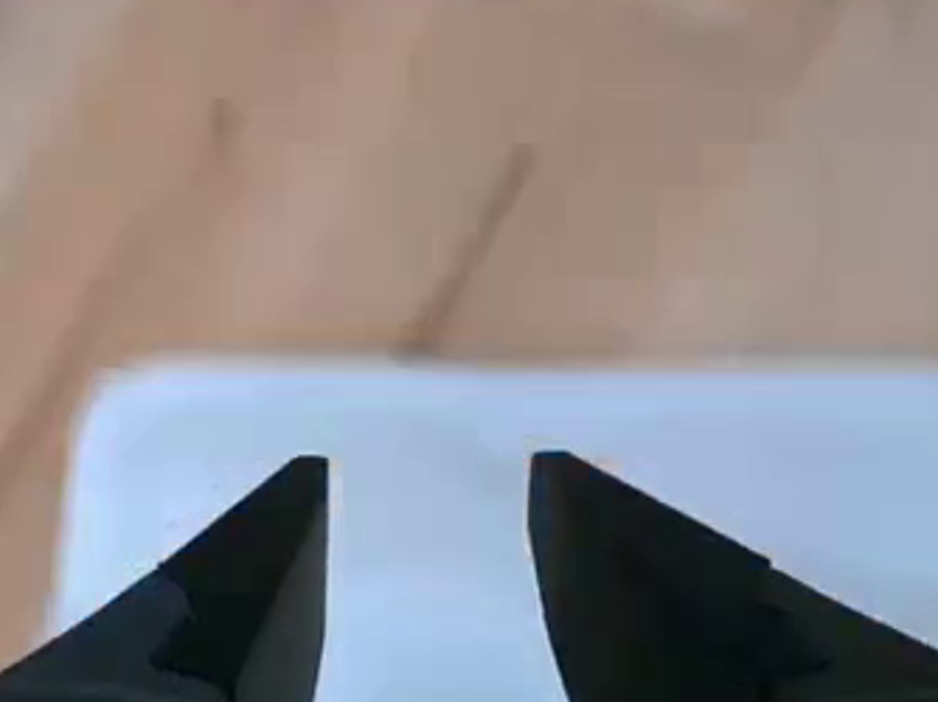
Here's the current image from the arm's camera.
the napkin seen at (568, 431) depth:
213 mm
the napkin seen at (568, 431) side relative to gripper (left/right):
right
